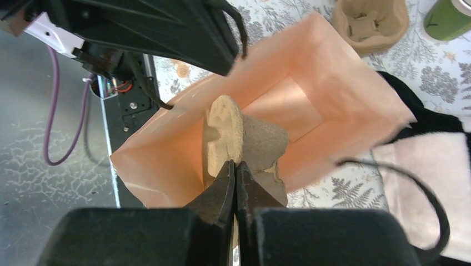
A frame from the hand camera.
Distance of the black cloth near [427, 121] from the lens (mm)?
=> Approx. 319mm
